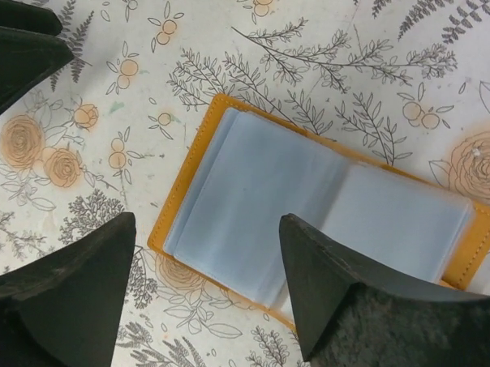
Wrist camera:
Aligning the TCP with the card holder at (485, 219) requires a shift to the right.
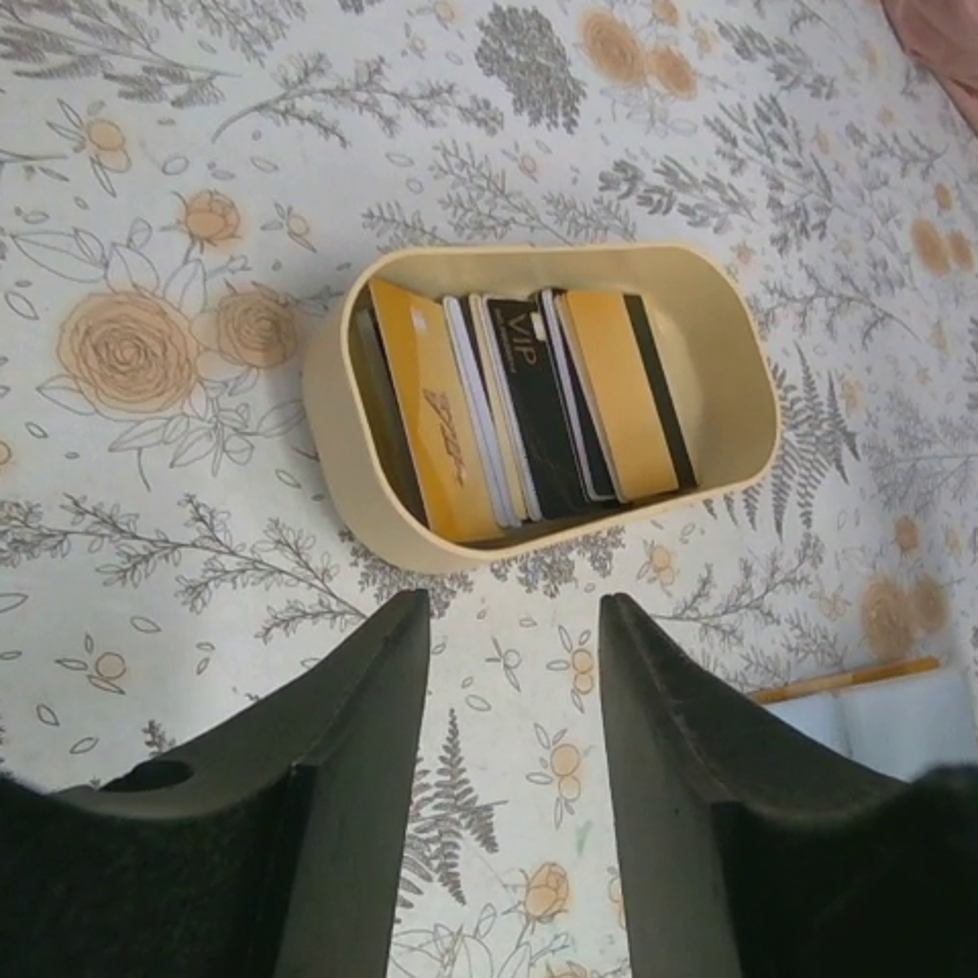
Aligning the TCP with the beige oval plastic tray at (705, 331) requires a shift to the right.
